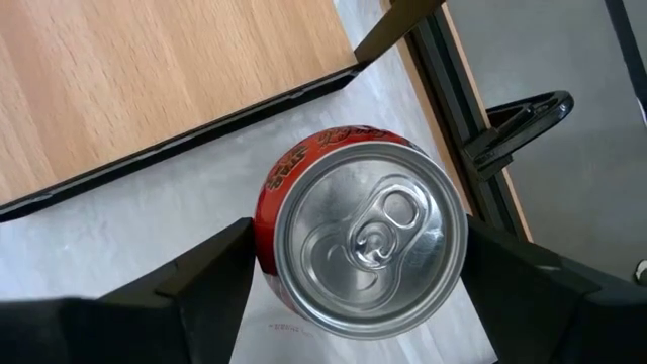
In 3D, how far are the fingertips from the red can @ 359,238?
1.7 centimeters.
